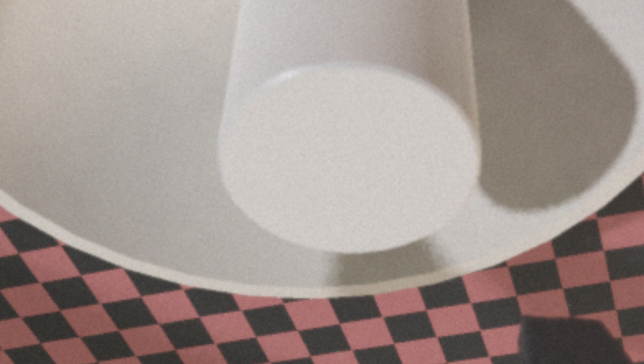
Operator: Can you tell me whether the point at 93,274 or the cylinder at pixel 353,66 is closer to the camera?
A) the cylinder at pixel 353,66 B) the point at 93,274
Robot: A) the cylinder at pixel 353,66
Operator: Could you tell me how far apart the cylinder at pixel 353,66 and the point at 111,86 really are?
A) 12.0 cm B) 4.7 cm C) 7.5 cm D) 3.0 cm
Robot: C) 7.5 cm
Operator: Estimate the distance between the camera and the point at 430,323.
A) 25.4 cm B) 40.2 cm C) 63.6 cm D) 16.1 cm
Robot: A) 25.4 cm
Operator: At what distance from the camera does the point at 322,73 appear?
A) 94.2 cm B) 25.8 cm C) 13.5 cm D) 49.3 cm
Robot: C) 13.5 cm
